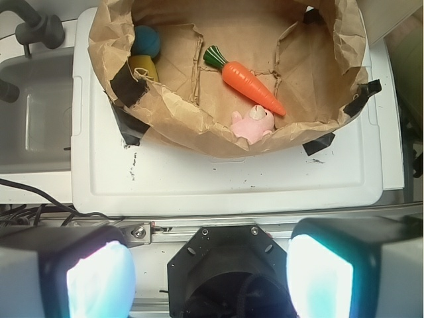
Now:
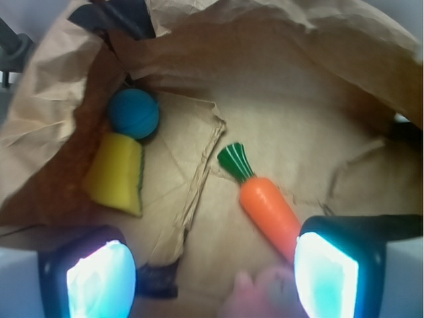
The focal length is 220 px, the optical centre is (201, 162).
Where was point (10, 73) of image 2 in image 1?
[30, 45]
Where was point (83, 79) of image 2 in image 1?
[130, 12]
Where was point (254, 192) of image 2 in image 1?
[230, 70]
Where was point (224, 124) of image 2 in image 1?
[202, 37]
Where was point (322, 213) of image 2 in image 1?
[273, 77]
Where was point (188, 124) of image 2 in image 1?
[179, 43]
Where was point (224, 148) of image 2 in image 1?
[206, 51]
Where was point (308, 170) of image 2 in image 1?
[259, 54]
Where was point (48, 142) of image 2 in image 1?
[125, 44]
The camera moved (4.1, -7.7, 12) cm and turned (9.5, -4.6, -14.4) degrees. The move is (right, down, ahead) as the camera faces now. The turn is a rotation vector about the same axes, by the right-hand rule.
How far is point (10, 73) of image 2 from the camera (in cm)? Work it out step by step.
Same point in image 1: (30, 45)
Lens distortion: too large to triangulate
Depth by eye ≈ 24.9 cm
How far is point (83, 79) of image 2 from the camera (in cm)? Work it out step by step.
Same point in image 1: (130, 12)
Lens distortion: too large to triangulate
Depth by eye ≈ 10.5 cm
